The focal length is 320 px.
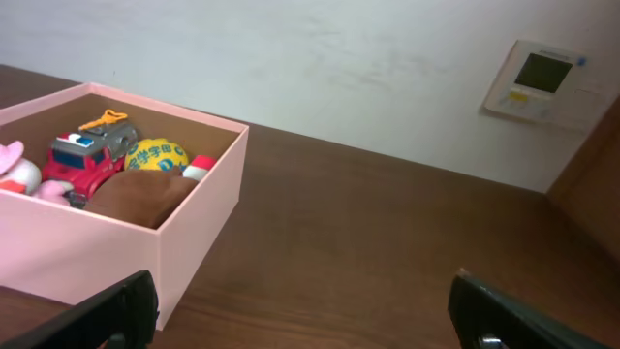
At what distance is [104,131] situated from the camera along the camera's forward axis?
327mm

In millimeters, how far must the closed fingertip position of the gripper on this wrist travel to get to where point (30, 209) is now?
194

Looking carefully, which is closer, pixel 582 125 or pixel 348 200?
pixel 348 200

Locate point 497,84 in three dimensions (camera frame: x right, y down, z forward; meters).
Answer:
(0.343, -0.160, 0.563)

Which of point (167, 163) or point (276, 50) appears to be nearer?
point (167, 163)

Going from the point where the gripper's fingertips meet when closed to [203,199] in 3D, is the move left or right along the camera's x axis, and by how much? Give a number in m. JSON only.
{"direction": "left", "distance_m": 0.086}

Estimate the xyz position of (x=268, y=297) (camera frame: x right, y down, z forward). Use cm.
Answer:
(-3.5, 11.4, 28.9)

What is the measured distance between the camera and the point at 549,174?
65.2 centimetres

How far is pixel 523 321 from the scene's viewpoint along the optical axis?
0.07m

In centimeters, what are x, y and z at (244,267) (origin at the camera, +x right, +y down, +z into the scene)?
(-6.2, 9.3, 31.2)

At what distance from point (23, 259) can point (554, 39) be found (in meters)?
0.75

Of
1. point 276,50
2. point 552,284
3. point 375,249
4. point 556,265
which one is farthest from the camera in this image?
point 276,50

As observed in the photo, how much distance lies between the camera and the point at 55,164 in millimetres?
299

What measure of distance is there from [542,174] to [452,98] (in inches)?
10.60

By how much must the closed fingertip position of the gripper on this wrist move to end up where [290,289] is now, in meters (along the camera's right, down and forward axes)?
(-0.016, 0.077, 0.207)

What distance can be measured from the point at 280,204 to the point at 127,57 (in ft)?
1.37

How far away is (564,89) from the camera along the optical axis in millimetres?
561

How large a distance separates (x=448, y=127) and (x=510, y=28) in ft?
0.62

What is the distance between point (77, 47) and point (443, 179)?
725 millimetres

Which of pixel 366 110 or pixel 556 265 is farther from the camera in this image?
pixel 366 110

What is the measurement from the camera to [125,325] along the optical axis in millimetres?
78

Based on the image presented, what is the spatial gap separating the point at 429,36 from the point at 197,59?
1.353 ft

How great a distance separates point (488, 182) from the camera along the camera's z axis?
65.3 centimetres

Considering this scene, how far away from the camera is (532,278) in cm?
40.8

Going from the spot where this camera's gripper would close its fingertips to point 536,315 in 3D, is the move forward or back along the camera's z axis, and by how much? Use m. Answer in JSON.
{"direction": "back", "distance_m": 0.028}

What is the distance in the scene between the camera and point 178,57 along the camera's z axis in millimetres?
568

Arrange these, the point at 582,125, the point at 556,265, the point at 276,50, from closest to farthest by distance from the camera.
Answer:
the point at 556,265 < the point at 276,50 < the point at 582,125
